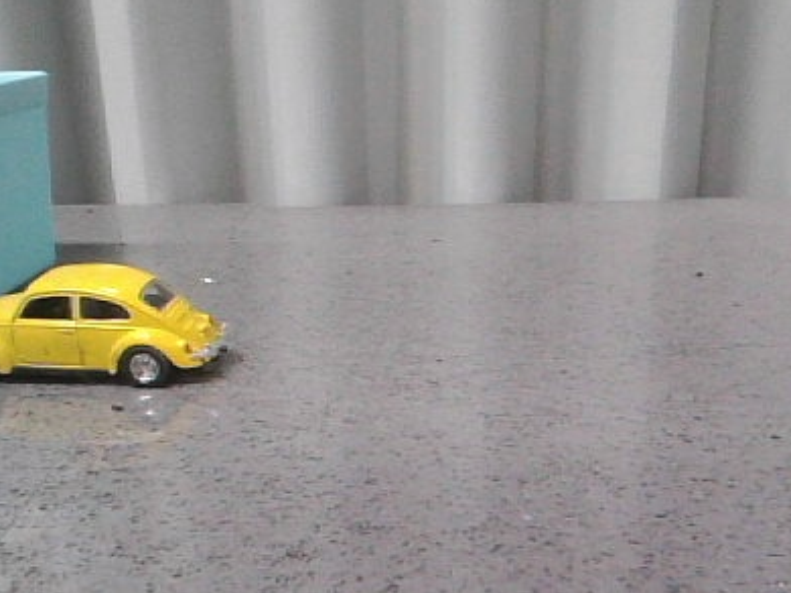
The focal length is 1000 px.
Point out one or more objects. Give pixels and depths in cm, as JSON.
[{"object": "yellow toy beetle car", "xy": [124, 319], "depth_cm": 37.9}, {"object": "grey pleated curtain", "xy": [169, 80], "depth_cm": 71.4}]
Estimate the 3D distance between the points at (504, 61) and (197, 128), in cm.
23.0
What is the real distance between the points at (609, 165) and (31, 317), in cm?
47.2
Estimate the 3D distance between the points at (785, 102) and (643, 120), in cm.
11.4
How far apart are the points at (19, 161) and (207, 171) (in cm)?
26.3
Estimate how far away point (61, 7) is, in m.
0.766
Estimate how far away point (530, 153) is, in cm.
79.4
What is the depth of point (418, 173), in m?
0.793
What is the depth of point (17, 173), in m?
0.506
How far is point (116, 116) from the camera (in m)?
0.711
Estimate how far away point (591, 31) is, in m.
0.722
